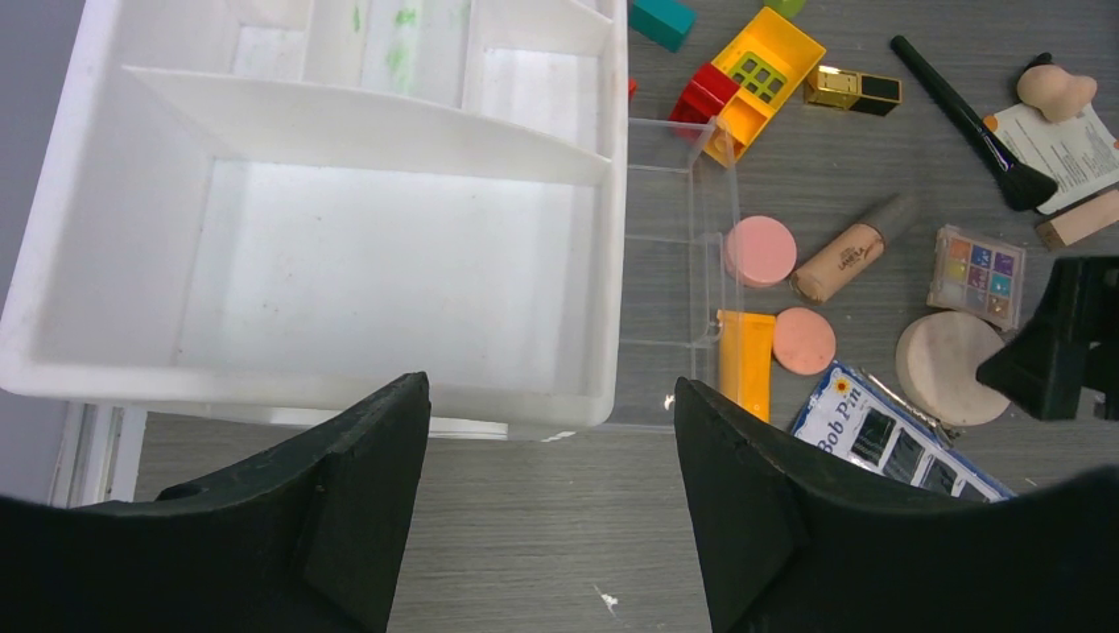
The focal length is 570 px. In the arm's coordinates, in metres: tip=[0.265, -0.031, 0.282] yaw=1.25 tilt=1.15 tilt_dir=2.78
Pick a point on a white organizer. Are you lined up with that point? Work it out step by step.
White organizer: pixel (327, 211)
Spot straight below the gripper: (543, 403)
Error right in the image ≈ -0.082 m
Error up in the image ≈ 0.076 m
Image right, in the arm's axes = (cos(yaw), sin(yaw)) = (cos(1.25), sin(1.25)) = (0.315, 0.949)
Image up, in the arm's axes = (-sin(yaw), cos(yaw)) = (-0.949, 0.315)
Move = error right · image right + error up · image up = -0.082 · (0.315, 0.949) + 0.076 · (-0.949, 0.315) = (-0.098, -0.054) m
Target = tip + move = (0.265, -0.031) + (-0.098, -0.054) = (0.167, -0.085) m
Distance to move = √((-0.098)² + (-0.054)²) = 0.112 m
Lined up (within 0.02 m)? 0.112 ≥ 0.02, so no
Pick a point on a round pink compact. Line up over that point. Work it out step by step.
Round pink compact: pixel (759, 253)
Spot straight below the gripper: (543, 403)
Error right in the image ≈ 0.180 m
Error up in the image ≈ 0.146 m
Image right, in the arm's axes = (cos(yaw), sin(yaw)) = (cos(1.25), sin(1.25)) = (0.315, 0.949)
Image up, in the arm's axes = (-sin(yaw), cos(yaw)) = (-0.949, 0.315)
Move = error right · image right + error up · image up = 0.180 · (0.315, 0.949) + 0.146 · (-0.949, 0.315) = (-0.082, 0.217) m
Target = tip + move = (0.265, -0.031) + (-0.082, 0.217) = (0.183, 0.186) m
Distance to move = √((-0.082)² + 0.217²) = 0.232 m
Lined up already (within 0.02 m)? 0.232 ≥ 0.02, so no
